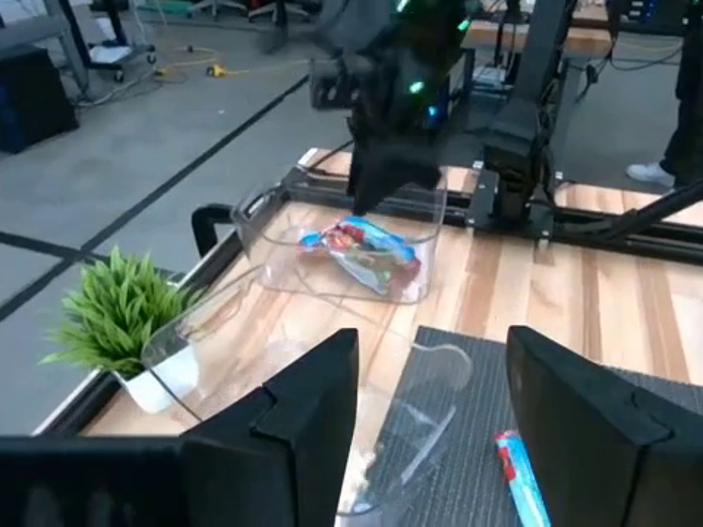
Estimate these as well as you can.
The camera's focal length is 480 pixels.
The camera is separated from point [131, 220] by 239 centimetres.
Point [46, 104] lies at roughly 312 centimetres from the camera.
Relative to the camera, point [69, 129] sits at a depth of 330 centimetres.
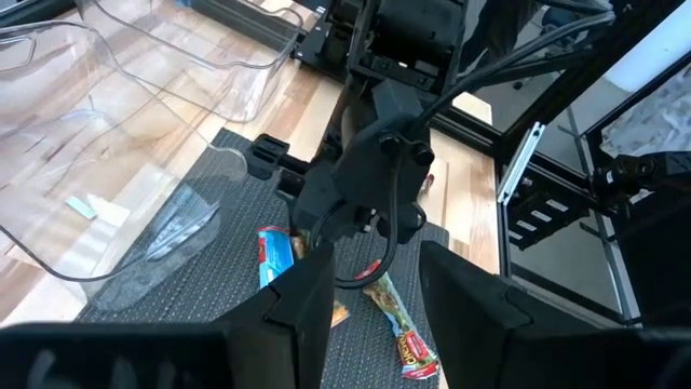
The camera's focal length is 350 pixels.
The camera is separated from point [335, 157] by 30 centimetres.
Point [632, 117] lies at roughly 253 centimetres from the camera.
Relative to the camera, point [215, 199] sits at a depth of 42 centimetres.
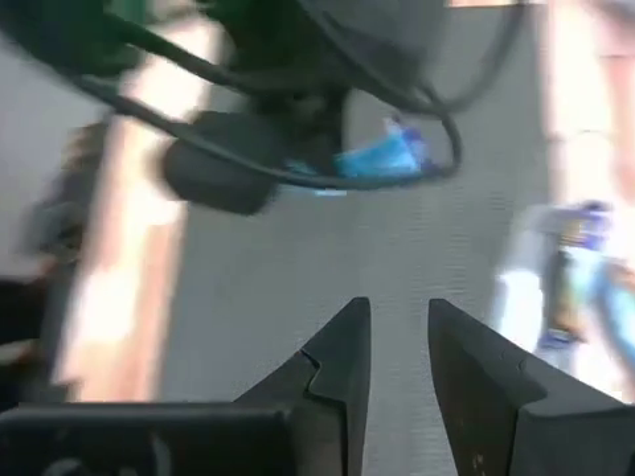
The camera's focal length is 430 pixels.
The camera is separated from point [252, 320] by 40 centimetres.
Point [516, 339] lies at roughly 35 centimetres from the camera.
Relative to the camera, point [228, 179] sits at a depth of 19 centimetres.
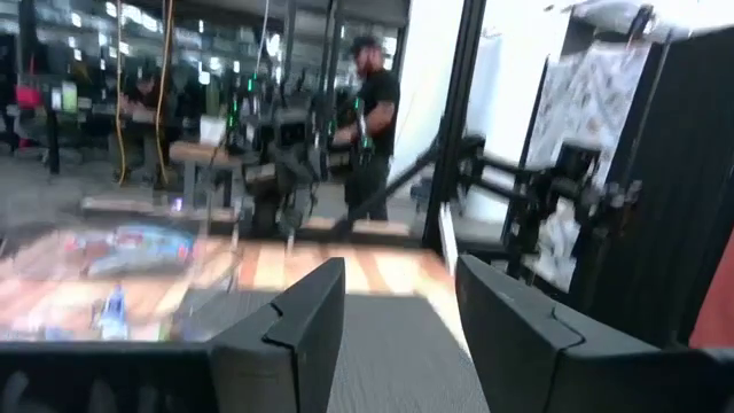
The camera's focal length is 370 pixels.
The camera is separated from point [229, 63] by 353 centimetres.
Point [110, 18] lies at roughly 345 centimetres from the camera.
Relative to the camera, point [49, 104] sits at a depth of 356 centimetres.
